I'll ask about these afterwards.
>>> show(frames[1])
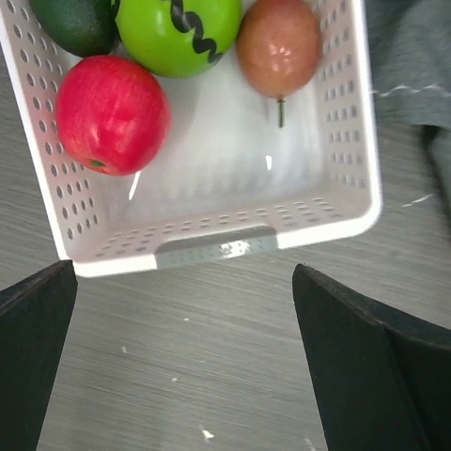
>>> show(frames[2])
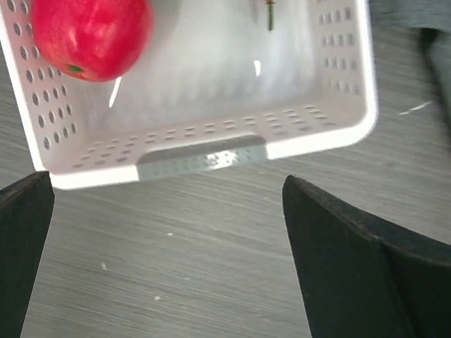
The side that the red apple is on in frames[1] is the left.
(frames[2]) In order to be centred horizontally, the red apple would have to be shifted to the right.
